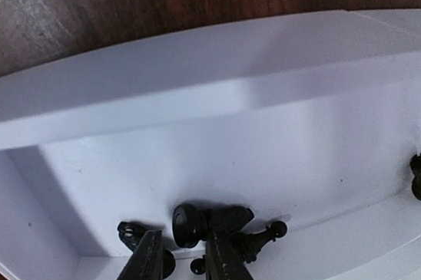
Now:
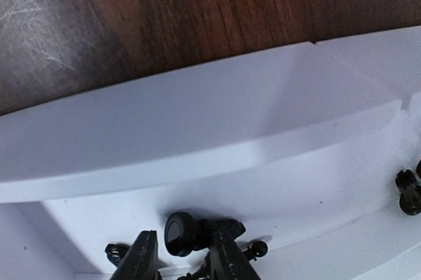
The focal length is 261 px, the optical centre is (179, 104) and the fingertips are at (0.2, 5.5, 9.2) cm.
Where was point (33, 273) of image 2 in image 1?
[36, 253]
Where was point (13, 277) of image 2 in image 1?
[15, 256]
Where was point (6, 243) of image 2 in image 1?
[9, 217]
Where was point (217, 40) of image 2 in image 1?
[257, 0]
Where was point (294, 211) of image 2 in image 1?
[315, 188]
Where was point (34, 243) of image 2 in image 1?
[39, 220]
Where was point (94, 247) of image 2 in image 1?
[104, 224]
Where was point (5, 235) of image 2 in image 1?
[9, 209]
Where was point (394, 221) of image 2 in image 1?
[404, 207]
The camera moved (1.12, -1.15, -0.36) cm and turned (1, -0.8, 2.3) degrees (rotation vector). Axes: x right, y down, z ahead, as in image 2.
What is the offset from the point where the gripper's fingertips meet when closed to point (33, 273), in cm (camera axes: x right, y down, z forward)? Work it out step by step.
Same point in image 1: (36, 253)
Lens distortion: too large to triangulate
Depth ≈ 9.1 cm
Right of the camera ≈ -6.8 cm
Down from the camera ≈ 7.9 cm
Offset = (right, down, depth) - fingertips = (-6.8, 7.9, 9.1) - (0.2, 5.5, 9.2) = (-7.0, 2.4, -0.1) cm
Is that point where the fingertips would close? no
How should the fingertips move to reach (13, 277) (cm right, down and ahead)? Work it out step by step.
Same point in image 1: (15, 256)
Lens distortion: too large to triangulate
Depth ≈ 7.8 cm
Right of the camera ≈ -7.1 cm
Down from the camera ≈ 7.4 cm
Offset = (right, down, depth) - fingertips = (-7.1, 7.4, 7.8) - (0.2, 5.5, 9.2) = (-7.3, 1.9, -1.4) cm
Is that point where the fingertips would close? no
